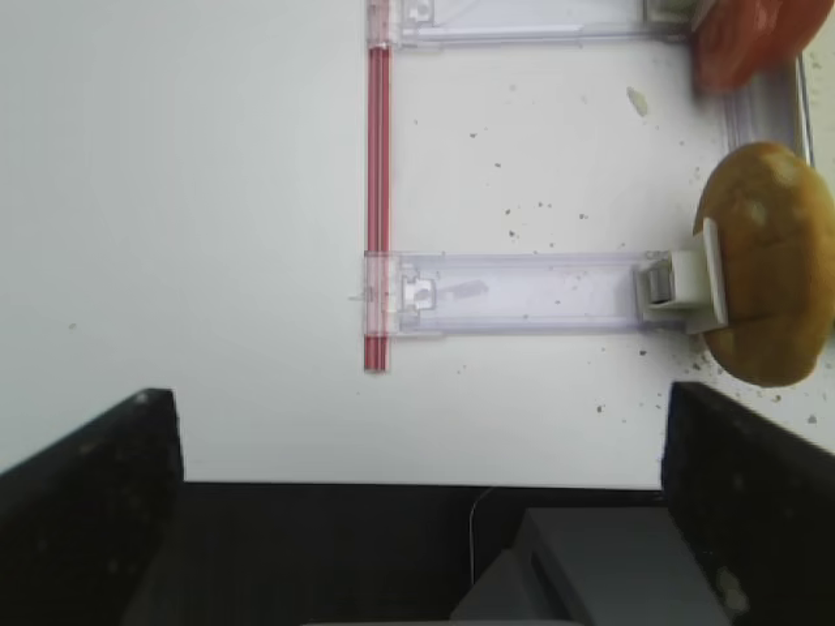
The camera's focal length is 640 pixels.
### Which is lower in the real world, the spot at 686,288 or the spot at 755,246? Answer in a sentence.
The one that's lower is the spot at 686,288.

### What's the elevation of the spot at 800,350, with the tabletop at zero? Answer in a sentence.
The spot at 800,350 is 75mm above the tabletop.

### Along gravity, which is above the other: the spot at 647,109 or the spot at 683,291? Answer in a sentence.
The one that's higher is the spot at 683,291.

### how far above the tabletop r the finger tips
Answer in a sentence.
To bring its tips level with the tabletop, the hand must descend 164mm.

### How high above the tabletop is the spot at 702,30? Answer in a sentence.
Measured up from the tabletop, the spot at 702,30 is at 21mm.

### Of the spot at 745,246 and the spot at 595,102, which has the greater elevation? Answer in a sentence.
Of the spot at 745,246 and the spot at 595,102, the spot at 745,246 is higher.

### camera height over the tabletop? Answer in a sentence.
The camera is 288mm above the tabletop.

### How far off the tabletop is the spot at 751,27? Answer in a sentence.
Relative to the tabletop, the height of the spot at 751,27 is 52mm.

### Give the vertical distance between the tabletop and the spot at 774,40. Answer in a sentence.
Measured up from the tabletop, the spot at 774,40 is at 49mm.

